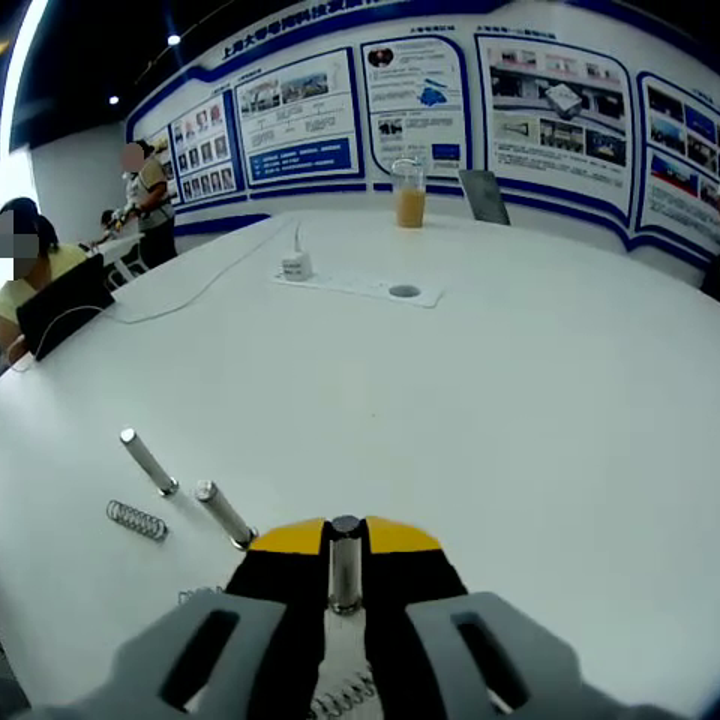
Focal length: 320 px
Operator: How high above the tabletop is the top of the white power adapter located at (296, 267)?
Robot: 41 millimetres.
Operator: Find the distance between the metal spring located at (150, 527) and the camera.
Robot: 162 millimetres.
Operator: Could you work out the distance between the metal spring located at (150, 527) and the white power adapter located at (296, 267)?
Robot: 388 millimetres.
